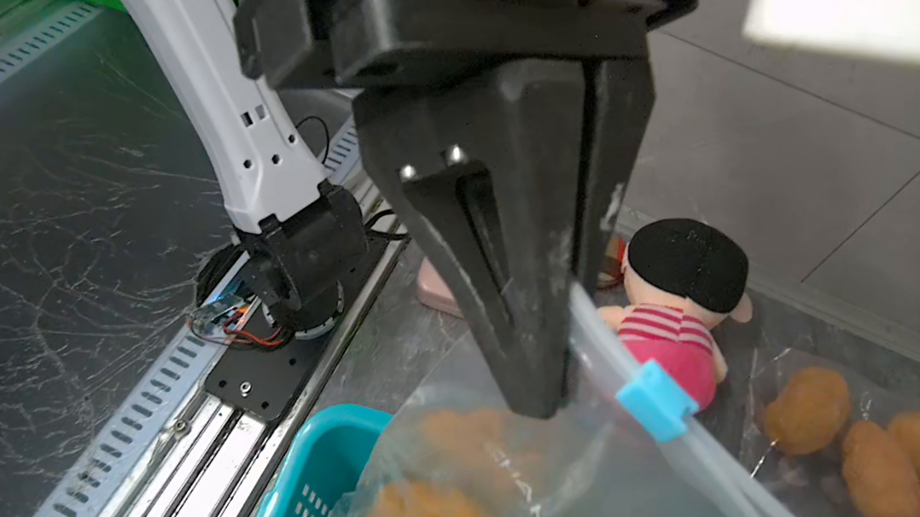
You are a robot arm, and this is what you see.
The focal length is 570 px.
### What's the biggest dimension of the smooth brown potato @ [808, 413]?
I'd guess 0.084 m.

